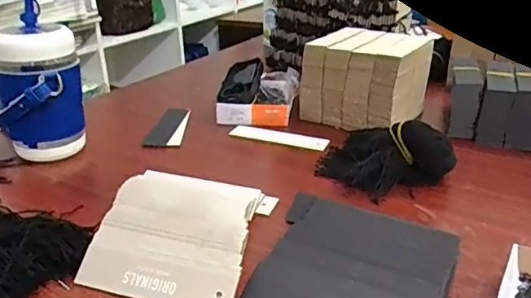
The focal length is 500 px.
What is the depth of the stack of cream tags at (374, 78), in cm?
68.7
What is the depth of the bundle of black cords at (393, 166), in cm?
53.5
